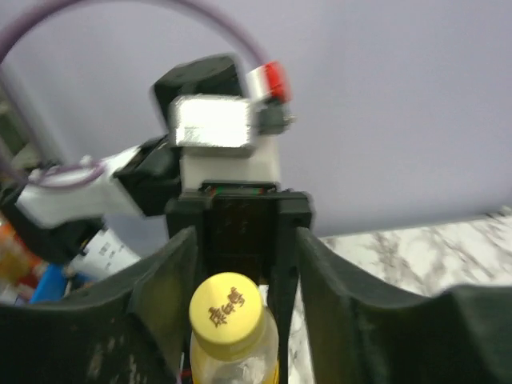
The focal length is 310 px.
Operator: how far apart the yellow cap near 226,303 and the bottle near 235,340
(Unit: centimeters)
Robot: 1.3 centimeters
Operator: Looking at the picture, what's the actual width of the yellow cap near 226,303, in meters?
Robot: 0.026 meters
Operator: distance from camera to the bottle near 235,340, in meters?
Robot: 0.105 meters
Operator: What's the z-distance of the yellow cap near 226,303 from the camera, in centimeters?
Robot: 11.2 centimeters
